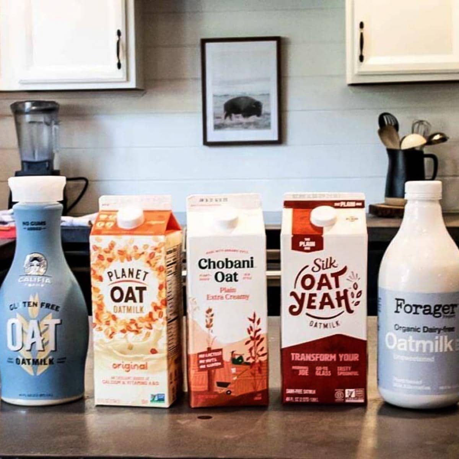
<question>Give me the width of the chobani oat carton at pixel x=227, y=300, please. Round it.</question>
<answer>0.1 m.</answer>
<question>In this picture, how far from the camera is the chobani oat carton at pixel x=227, y=300?
[a] 0.6 m [b] 1.4 m</question>
<answer>b</answer>
<question>Between the blender pitcher at pixel x=40, y=144 and the white bottle cap at pixel x=37, y=188, which is further from where the shot was taken?
[a] the white bottle cap [b] the blender pitcher</question>
<answer>b</answer>
<question>Which of the two, the chobani oat carton at pixel x=227, y=300 or the white bottle cap at pixel x=37, y=188, is bigger when measured along its longest axis?
[a] the chobani oat carton [b] the white bottle cap</question>
<answer>a</answer>
